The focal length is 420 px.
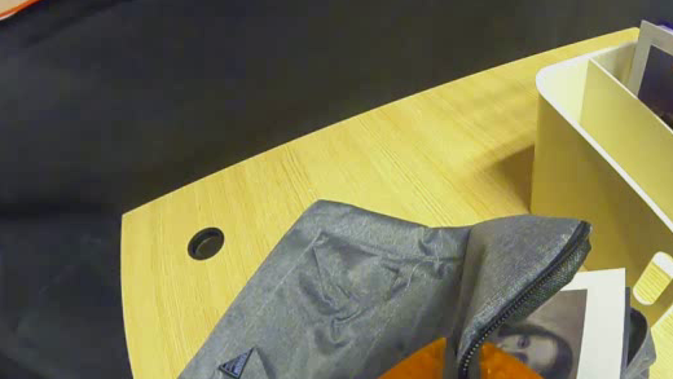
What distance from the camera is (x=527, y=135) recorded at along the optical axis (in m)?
0.549

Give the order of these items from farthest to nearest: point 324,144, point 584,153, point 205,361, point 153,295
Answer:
point 324,144
point 153,295
point 205,361
point 584,153

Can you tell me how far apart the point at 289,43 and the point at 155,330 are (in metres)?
0.434

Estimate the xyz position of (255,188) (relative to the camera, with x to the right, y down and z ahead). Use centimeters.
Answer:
(-11.9, -0.2, 59.5)

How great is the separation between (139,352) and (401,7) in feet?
1.985

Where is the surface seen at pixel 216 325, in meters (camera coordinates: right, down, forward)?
(-0.132, 0.156, 0.401)

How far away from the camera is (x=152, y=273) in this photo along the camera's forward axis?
52.3cm

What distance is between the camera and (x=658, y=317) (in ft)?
0.944

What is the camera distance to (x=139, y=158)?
54.6cm

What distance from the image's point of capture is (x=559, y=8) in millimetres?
593

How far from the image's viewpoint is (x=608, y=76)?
0.341m

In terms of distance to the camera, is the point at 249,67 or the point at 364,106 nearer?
the point at 249,67

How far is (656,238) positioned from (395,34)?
0.450m

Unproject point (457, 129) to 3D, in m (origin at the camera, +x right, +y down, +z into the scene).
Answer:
(0.178, -0.101, 0.590)

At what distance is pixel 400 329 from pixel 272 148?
0.383 meters

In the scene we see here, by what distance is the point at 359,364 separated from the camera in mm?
344

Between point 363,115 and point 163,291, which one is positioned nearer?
point 163,291

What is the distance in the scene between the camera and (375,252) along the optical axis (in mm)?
419

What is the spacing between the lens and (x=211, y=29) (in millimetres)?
442

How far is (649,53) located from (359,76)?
15.57 inches

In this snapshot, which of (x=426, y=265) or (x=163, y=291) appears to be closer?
(x=426, y=265)

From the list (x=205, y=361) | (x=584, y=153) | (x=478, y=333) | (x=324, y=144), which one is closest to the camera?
(x=478, y=333)

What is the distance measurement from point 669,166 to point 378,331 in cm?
34.1
